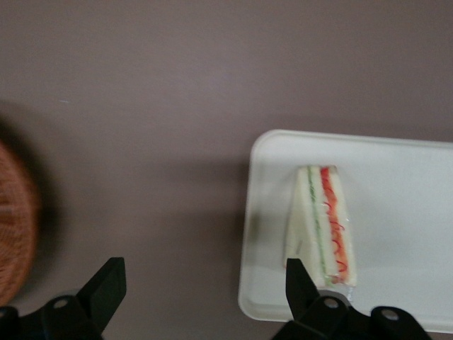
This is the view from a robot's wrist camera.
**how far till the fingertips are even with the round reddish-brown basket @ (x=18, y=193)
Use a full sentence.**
The along-axis distance from the fingertips to the round reddish-brown basket @ (x=18, y=193) works out to 145 mm.

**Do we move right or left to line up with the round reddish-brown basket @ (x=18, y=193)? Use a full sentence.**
Horizontally, the round reddish-brown basket @ (x=18, y=193) is offset from the gripper to the left.

